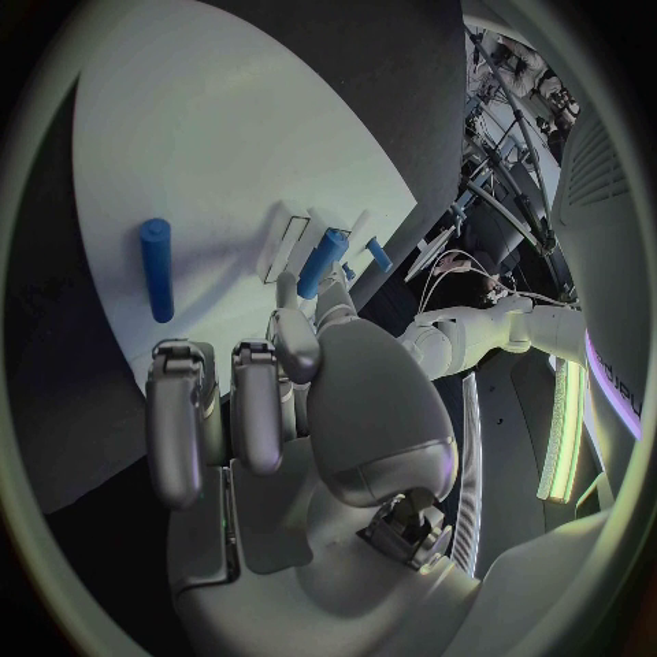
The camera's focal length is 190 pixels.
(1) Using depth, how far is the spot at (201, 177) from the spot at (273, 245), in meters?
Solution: About 0.065 m.
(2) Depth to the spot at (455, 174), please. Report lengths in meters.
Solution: Estimated at 0.297 m.
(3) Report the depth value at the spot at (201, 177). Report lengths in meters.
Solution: Close to 0.063 m.
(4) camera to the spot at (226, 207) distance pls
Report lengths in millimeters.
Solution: It's 85 mm away.
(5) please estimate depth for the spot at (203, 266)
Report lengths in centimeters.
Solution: It's roughly 10.1 cm from the lens.
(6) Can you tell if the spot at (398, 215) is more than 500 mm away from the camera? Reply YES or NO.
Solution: NO
